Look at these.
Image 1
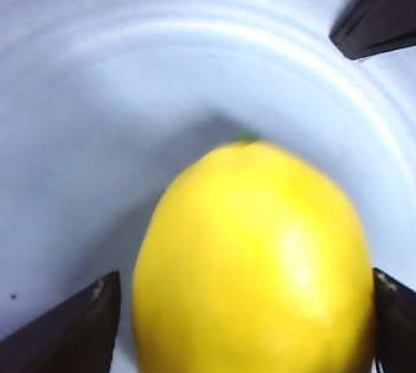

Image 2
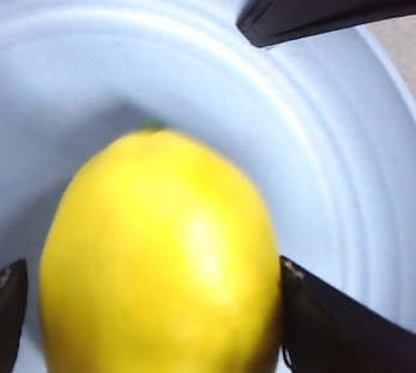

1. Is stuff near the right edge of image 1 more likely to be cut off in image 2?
No.
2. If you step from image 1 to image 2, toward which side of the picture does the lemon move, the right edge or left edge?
Left edge.
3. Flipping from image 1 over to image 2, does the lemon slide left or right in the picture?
Left.
